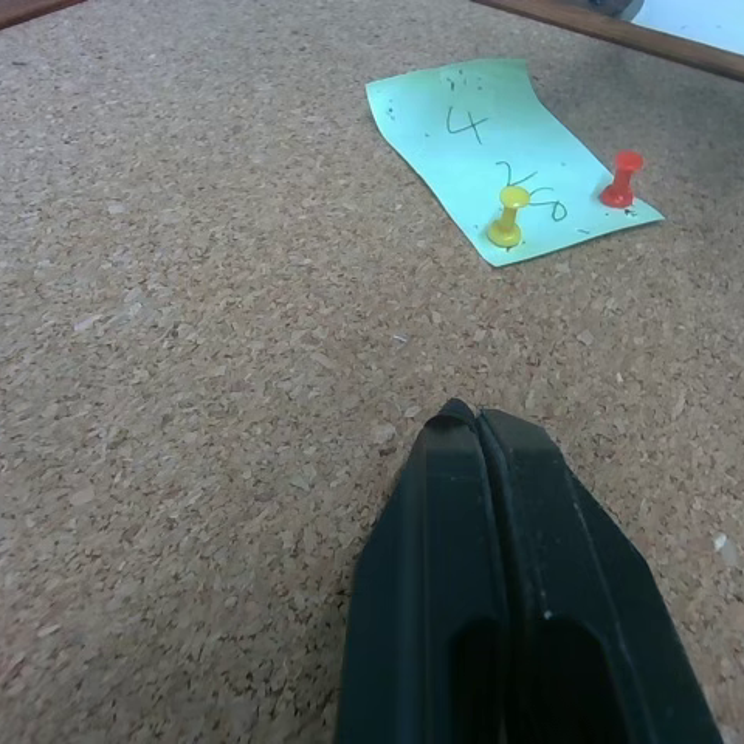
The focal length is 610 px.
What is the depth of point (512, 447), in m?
0.084
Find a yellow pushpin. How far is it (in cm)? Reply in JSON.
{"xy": [506, 214], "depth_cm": 13.8}
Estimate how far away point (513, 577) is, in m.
0.062
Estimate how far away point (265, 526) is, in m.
0.092
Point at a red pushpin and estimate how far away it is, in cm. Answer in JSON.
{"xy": [619, 177], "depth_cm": 15.1}
